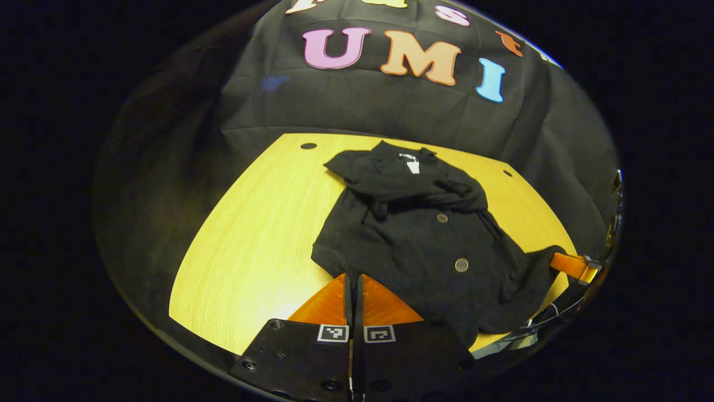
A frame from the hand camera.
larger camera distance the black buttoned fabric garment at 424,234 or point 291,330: black buttoned fabric garment at 424,234
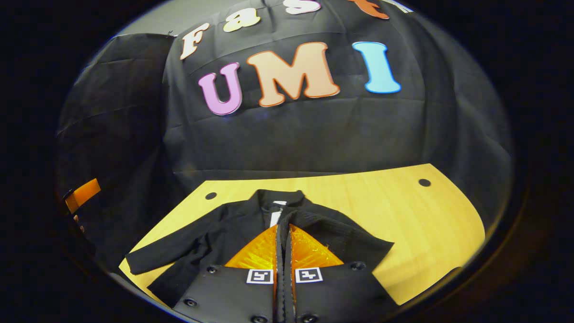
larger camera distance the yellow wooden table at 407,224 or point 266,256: yellow wooden table at 407,224
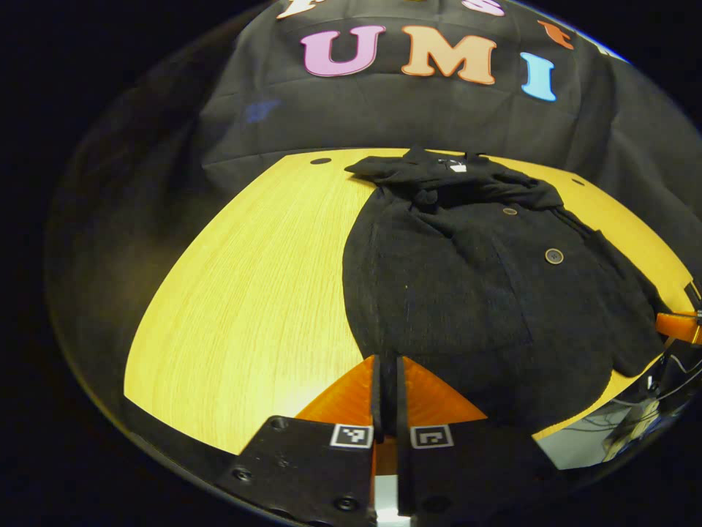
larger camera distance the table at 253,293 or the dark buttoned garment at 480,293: table
